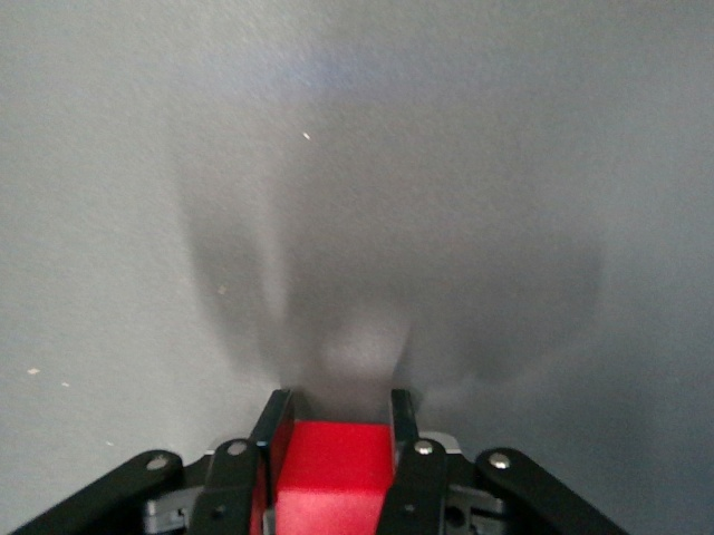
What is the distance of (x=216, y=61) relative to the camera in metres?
0.137

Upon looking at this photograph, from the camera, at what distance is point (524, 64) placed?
0.444 ft

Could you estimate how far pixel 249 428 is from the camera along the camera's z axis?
0.166 metres

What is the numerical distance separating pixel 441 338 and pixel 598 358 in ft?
0.192

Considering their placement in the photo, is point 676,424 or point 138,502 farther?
point 676,424

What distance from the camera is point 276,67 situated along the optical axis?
5.38 inches

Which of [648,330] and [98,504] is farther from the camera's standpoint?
[648,330]

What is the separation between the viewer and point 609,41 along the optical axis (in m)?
0.133

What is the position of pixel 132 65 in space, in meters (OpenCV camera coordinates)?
(-0.073, -0.065, 0.137)

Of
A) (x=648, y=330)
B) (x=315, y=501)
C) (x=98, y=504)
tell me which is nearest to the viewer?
(x=98, y=504)

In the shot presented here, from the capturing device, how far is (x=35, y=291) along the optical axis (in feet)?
0.508

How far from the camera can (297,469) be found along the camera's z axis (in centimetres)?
13.0

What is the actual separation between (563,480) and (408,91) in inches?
6.22

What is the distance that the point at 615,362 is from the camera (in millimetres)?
157

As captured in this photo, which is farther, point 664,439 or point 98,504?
point 664,439

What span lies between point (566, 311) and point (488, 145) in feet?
0.214

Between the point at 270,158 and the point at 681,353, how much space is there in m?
0.162

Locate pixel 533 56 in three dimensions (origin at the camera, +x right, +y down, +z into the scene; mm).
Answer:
(55, -67, 135)

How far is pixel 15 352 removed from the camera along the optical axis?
0.160 metres

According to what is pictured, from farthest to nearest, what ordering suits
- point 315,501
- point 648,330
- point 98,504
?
1. point 648,330
2. point 315,501
3. point 98,504

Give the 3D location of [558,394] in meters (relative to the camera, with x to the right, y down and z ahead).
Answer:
(0.074, 0.047, 0.161)

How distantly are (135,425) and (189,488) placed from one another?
7.4cm

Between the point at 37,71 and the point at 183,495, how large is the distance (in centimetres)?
13.8
